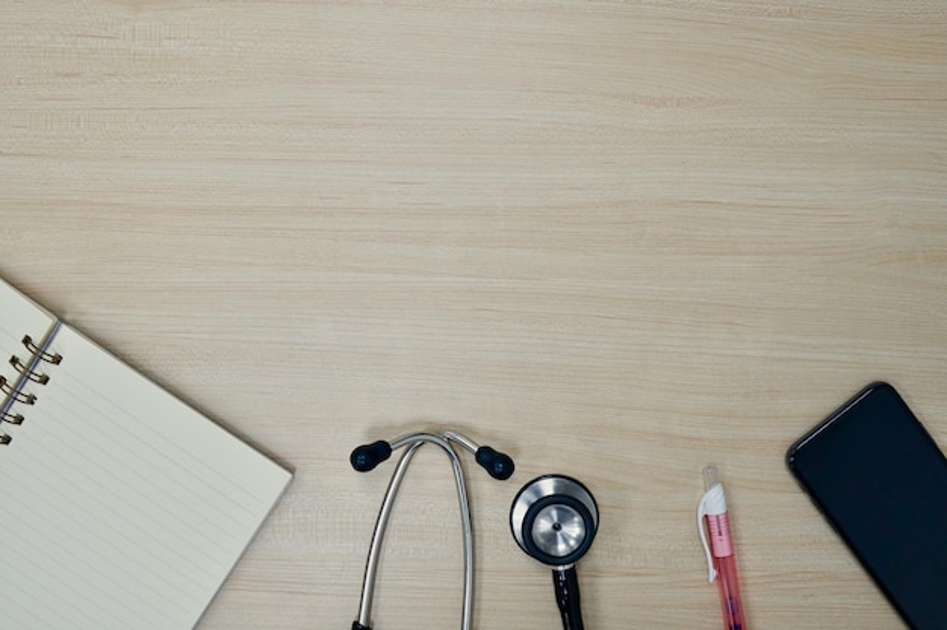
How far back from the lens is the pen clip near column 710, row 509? About 30.0 in.
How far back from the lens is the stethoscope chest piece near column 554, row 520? About 29.2 in.
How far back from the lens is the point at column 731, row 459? About 30.4 in.
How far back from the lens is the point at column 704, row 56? About 31.0 in.
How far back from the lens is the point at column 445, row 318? About 30.5 in.
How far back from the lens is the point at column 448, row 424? About 30.4 in.
